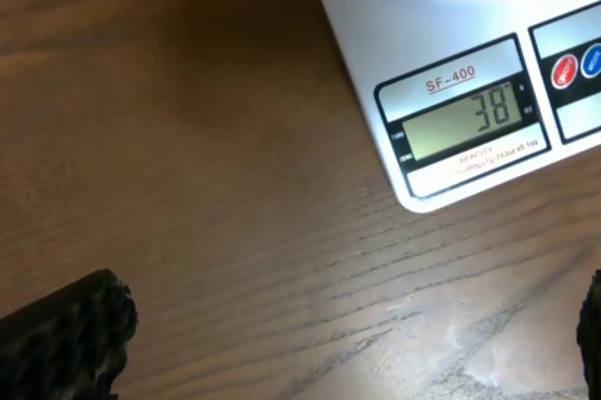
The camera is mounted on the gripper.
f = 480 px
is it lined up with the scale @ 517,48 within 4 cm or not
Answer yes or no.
No.
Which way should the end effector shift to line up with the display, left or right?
Right.
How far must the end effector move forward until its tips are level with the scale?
13.5 cm.
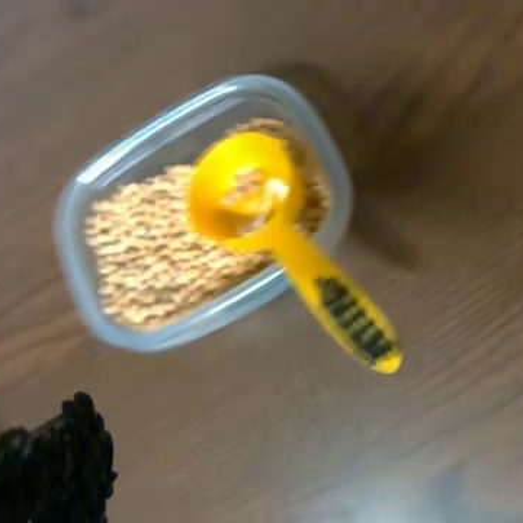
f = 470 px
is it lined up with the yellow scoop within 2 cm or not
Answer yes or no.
No.
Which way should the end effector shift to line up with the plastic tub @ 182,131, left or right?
Left.
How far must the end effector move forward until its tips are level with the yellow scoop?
19.7 cm.
